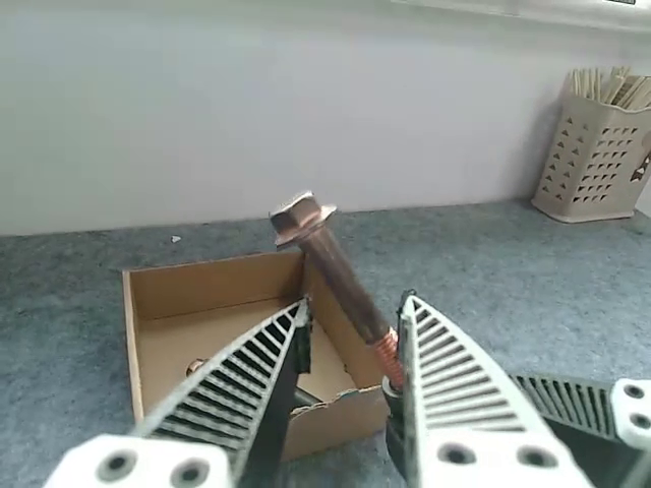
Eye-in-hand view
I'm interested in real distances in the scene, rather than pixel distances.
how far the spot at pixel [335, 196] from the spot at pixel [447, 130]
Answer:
16.4 centimeters
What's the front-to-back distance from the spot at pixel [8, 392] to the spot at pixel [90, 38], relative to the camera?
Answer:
9.2 centimeters
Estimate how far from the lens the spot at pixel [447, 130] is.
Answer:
57.6 centimeters
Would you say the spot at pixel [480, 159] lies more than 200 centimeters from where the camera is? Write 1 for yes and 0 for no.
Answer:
0
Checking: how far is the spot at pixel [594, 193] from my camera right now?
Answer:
63.4 centimeters
